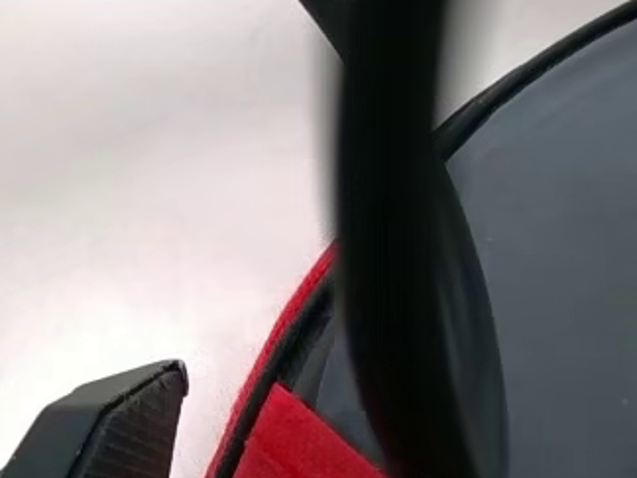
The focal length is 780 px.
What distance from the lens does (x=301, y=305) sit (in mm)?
119

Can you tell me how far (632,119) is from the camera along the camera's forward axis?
13.8 cm

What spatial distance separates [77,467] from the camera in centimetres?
7.1

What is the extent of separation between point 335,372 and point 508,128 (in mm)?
57

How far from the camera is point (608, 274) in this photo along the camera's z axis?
0.377 ft

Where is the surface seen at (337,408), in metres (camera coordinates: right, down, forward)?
(0.003, 0.025, 0.112)

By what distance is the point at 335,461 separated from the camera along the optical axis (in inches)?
3.78

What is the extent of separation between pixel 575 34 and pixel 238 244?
0.269 ft

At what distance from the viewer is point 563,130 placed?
0.140 m

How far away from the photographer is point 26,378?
16.5 centimetres

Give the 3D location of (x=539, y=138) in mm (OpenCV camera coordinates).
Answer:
(39, -18, 139)

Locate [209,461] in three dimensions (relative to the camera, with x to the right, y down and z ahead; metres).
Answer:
(-0.020, 0.040, 0.137)

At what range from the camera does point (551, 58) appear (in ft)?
0.505

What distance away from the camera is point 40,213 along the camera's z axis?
20.2cm
